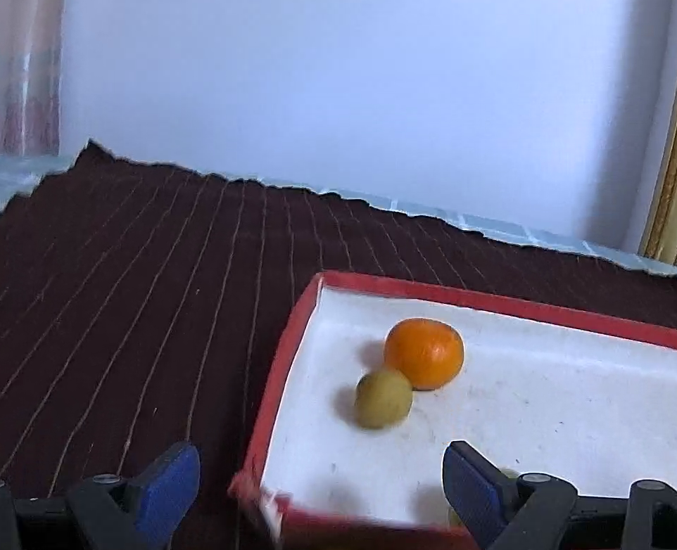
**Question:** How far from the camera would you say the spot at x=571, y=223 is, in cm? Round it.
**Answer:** 89 centimeters

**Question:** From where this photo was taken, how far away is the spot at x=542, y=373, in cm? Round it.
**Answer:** 32 centimeters

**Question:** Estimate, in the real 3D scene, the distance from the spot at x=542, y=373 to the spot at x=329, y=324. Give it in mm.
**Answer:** 141 millimeters

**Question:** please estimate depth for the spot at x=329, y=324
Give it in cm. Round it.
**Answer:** 33 centimeters

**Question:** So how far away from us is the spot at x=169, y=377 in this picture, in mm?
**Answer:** 256 millimeters

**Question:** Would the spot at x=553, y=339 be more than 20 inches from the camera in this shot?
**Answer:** nope

